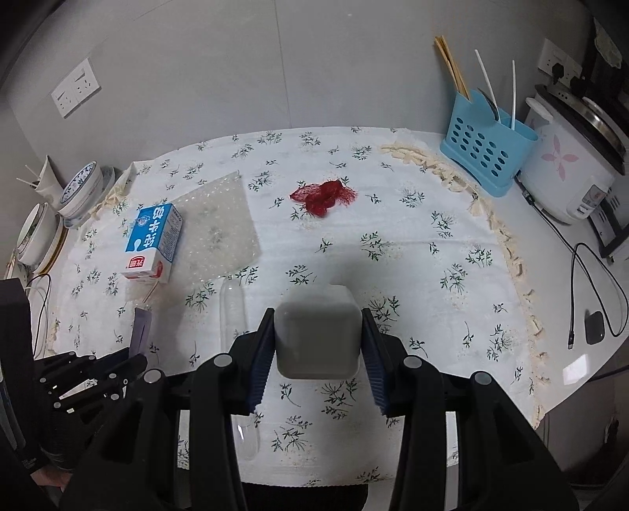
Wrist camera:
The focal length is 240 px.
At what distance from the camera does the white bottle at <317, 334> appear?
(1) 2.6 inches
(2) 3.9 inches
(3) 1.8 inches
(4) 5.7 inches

2

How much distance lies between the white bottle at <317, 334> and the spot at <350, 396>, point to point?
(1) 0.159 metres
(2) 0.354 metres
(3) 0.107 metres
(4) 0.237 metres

1

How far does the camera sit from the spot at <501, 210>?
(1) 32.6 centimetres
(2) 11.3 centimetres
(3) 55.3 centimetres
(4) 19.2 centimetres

1

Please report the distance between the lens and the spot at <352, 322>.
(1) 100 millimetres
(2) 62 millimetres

1

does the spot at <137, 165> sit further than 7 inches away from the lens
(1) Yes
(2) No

1

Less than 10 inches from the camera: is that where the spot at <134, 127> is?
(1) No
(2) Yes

1

